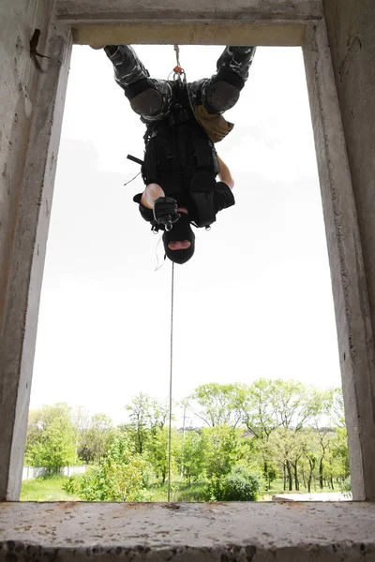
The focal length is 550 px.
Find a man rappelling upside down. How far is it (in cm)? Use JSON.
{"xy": [183, 142], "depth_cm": 262.6}
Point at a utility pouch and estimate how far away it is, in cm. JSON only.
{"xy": [203, 198], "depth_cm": 263.4}
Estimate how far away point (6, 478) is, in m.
1.53
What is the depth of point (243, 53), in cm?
239.7
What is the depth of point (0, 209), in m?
1.61
